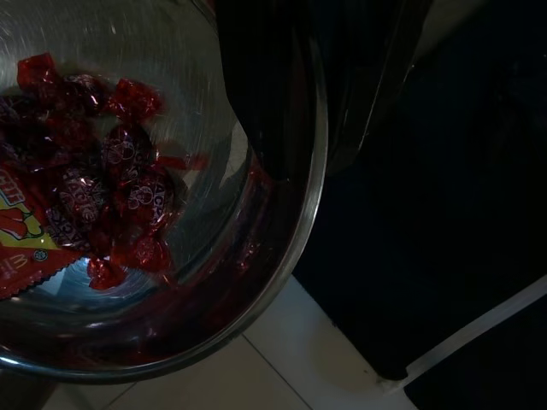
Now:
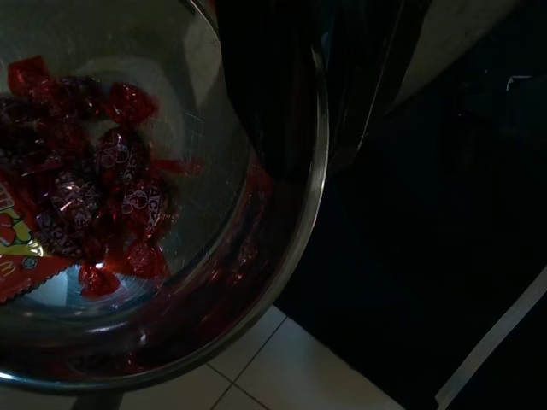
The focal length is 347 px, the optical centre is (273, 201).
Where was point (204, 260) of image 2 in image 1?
moved
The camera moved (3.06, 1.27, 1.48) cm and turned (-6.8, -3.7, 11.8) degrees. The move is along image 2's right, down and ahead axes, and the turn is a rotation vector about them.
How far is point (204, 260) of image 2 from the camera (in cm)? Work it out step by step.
Same point in image 1: it moved, so can't triangulate
Depth ≈ 13.0 cm
